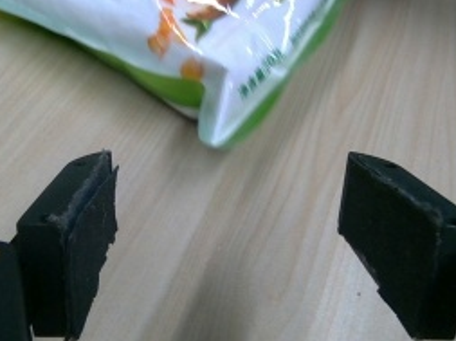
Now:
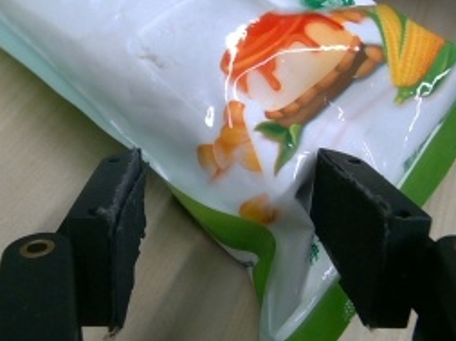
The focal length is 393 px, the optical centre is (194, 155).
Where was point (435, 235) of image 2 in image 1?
hidden
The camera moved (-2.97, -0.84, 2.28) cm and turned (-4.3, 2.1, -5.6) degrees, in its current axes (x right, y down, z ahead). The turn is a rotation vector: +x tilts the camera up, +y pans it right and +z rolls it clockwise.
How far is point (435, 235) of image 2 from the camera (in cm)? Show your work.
In image 1: hidden, so can't triangulate
Depth by eye: about 13.9 cm
